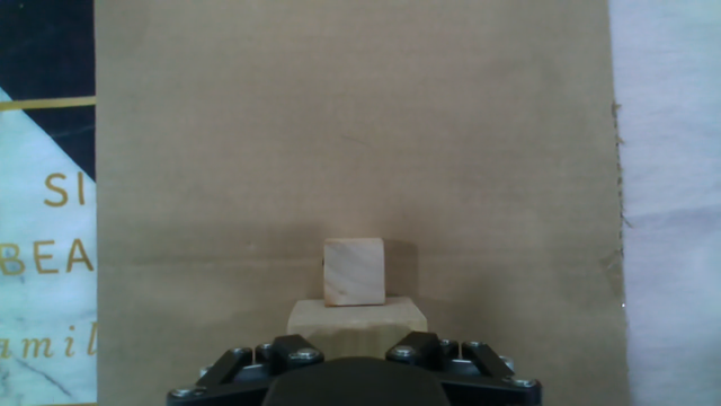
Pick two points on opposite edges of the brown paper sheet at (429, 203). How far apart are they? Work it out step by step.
True size: about 28.8 cm
Edges: (98, 203), (620, 203)
Size in the image = 620 - 98 = 522 px
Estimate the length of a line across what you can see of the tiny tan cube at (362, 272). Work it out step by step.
True size: about 2.5 cm
Edges: (323, 272), (384, 272)
Size in the image = 384 - 323 = 61 px
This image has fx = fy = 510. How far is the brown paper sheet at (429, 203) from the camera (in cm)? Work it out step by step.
Depth = focal length * true size / size in the image = 510 * 28.8 / 522 = 28.1 cm
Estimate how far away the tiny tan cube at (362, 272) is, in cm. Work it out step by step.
Depth = focal length * true size / size in the image = 510 * 2.5 / 61 = 20.9 cm
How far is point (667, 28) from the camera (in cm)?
29.2
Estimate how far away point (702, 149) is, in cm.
29.1
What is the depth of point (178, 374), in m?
0.275
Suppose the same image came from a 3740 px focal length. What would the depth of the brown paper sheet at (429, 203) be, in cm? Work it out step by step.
Depth = focal length * true size / size in the image = 3740 * 28.8 / 522 = 206.3 cm
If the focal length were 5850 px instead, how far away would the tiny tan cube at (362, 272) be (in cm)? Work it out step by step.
Depth = focal length * true size / size in the image = 5850 * 2.5 / 61 = 239.8 cm
